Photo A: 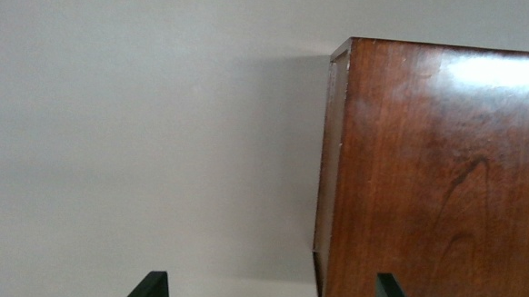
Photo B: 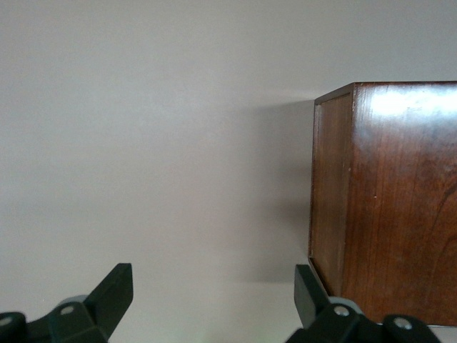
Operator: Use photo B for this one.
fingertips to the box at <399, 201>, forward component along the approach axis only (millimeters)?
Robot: 211 millimeters.
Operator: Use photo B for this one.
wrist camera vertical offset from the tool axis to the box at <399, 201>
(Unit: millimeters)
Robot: 8 millimeters up.
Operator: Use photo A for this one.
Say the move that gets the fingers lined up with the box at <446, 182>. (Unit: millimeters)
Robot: 180 millimeters right, 16 millimeters up.
